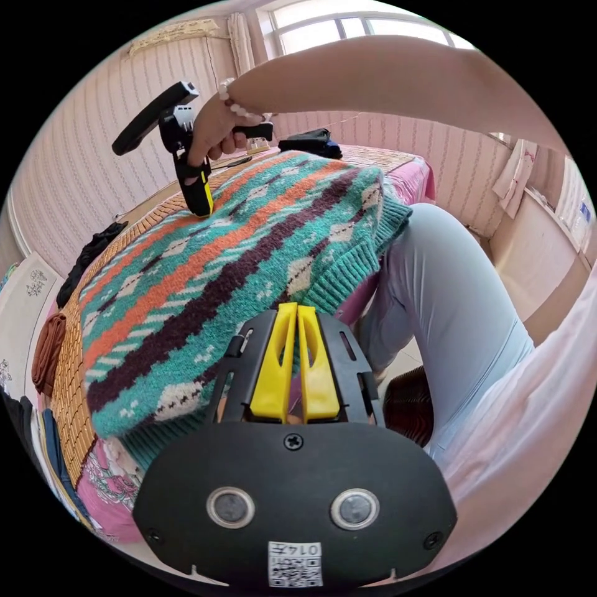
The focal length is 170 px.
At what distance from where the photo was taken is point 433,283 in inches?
9.09

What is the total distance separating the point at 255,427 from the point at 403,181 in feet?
2.351

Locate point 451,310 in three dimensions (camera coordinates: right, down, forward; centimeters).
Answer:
(22.4, 0.9, 20.0)

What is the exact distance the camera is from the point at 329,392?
67 millimetres

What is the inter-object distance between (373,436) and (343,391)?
24mm

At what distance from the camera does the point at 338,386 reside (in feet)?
0.228

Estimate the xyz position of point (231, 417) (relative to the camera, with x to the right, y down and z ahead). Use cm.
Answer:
(-2.6, 4.3, 5.5)

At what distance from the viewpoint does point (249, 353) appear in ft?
0.270

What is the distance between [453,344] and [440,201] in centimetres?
185.4

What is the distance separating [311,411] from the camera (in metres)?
0.060

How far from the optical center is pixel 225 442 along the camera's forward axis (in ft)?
0.141

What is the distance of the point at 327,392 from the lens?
67 millimetres

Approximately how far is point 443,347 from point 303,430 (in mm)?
271

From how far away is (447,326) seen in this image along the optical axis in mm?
205

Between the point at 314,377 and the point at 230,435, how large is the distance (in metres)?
0.042

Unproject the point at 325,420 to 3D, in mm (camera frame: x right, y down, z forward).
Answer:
(10, 46, 61)

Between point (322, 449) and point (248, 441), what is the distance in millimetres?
24

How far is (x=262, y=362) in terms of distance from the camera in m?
0.079
